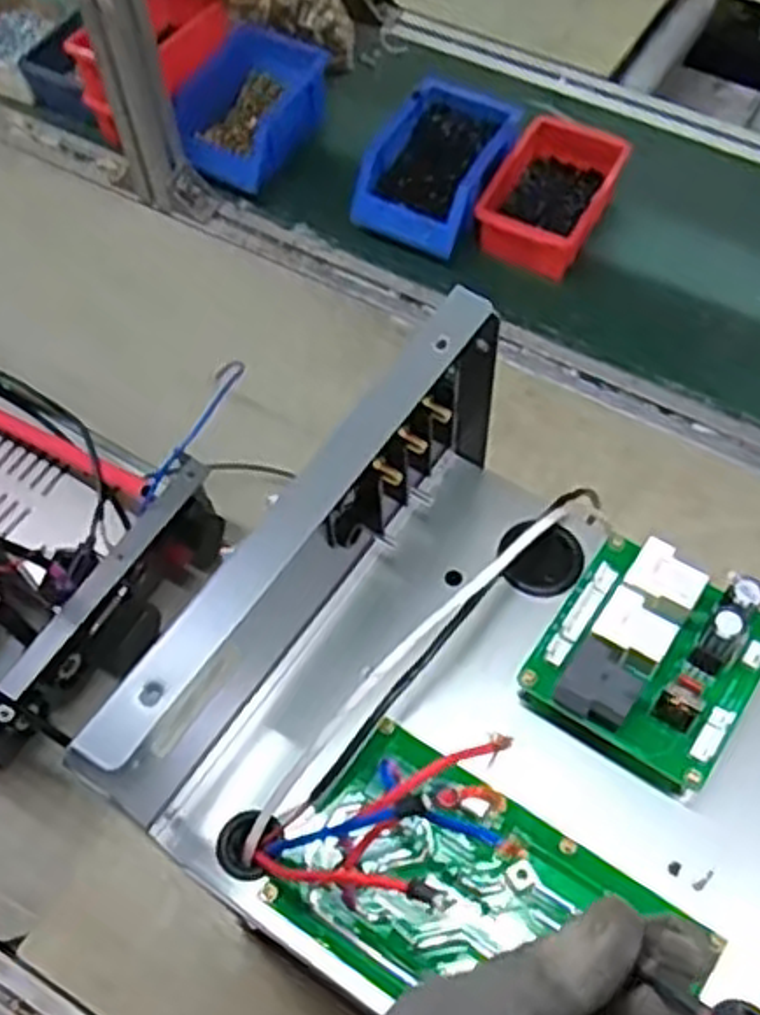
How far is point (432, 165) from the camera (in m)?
0.909
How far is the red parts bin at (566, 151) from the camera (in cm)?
93.1
